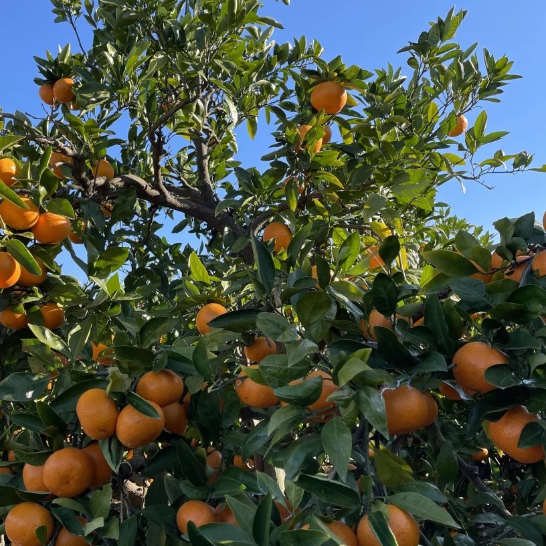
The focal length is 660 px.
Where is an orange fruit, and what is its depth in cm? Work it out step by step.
Pixel: (399, 531)
Endpoints: (358, 544), (418, 527)
Size in the image = sqrt((418 - 358)**2 + (544 - 527)**2) = 62 px
Physical size ~ 6.9 cm
Depth = focal length * physical size / size in the image = 660 * 6.9 / 62 = 73.5 cm
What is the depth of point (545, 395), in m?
0.750
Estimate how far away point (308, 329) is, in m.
0.837
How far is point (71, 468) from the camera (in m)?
0.843
